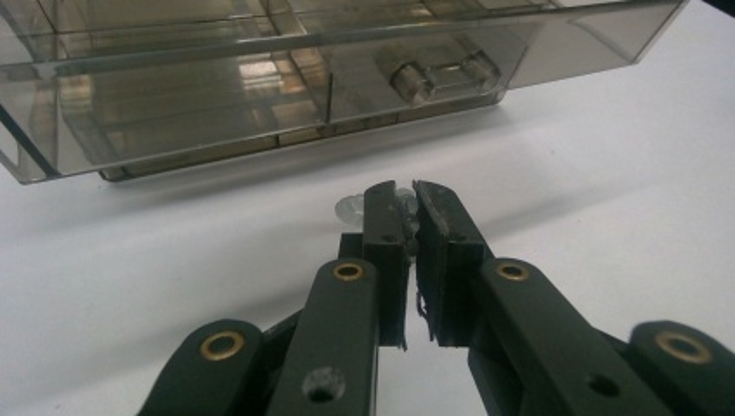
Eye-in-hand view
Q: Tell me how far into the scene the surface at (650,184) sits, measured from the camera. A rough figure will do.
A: Maybe 0.23m.
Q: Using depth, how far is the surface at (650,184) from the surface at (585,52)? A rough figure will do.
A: Roughly 0.13m.
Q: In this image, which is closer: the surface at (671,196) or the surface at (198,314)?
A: The surface at (198,314) is nearer.
